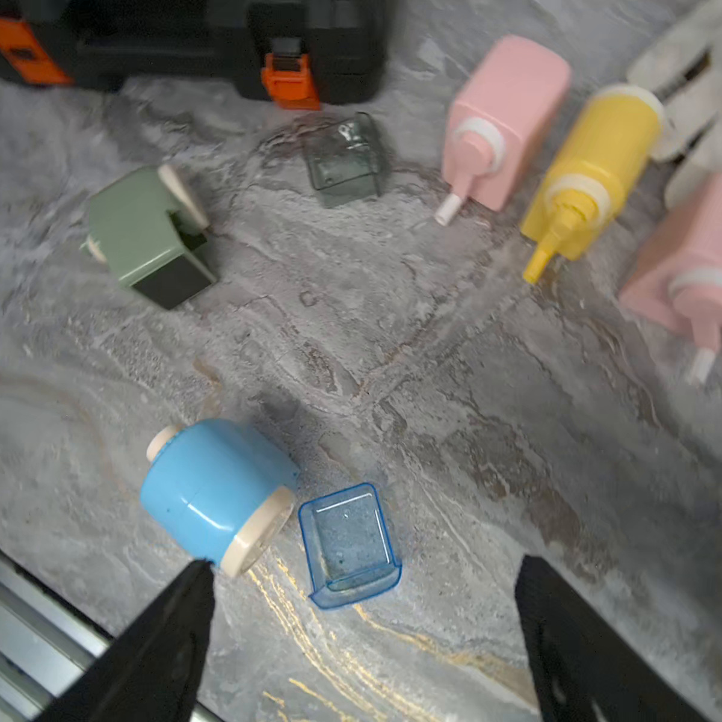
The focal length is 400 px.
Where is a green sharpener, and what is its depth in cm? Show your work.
Position in the image: (144, 214)
Edges: (108, 267), (202, 209)
Apparent span = sqrt((202 - 108)**2 + (267 - 209)**2) = 110 px
True span ~ 7.3 cm
Distance = focal length * true span / apparent span = 400 * 7.3 / 110 = 26.5 cm
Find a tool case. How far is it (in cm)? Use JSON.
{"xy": [297, 53], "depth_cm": 31.0}
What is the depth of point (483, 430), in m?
0.278
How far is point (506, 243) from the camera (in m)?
0.311
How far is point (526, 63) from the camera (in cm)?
25.5
